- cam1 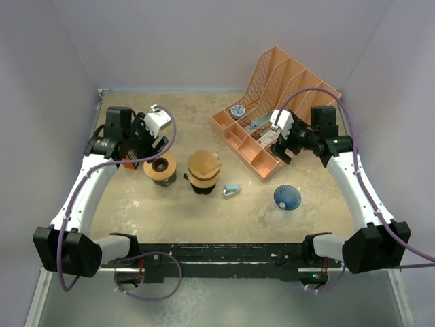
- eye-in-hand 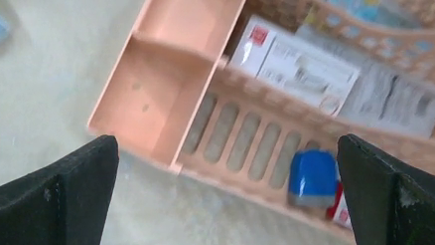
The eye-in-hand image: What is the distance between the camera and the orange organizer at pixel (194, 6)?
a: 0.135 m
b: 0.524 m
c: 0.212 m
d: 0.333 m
d
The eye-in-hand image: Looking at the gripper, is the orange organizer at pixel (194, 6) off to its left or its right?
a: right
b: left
b
